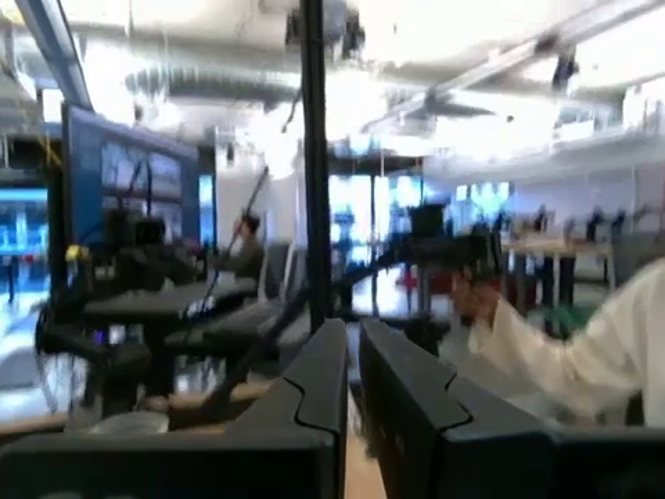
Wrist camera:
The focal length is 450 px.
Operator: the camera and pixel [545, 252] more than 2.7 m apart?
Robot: Yes
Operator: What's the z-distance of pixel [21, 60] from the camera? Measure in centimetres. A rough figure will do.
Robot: 351
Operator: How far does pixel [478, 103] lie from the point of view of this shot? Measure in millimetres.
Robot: 4854
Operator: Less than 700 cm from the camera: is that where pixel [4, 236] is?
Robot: Yes
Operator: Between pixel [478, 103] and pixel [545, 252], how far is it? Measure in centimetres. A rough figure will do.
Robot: 215
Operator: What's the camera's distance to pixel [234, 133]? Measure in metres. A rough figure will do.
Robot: 4.83
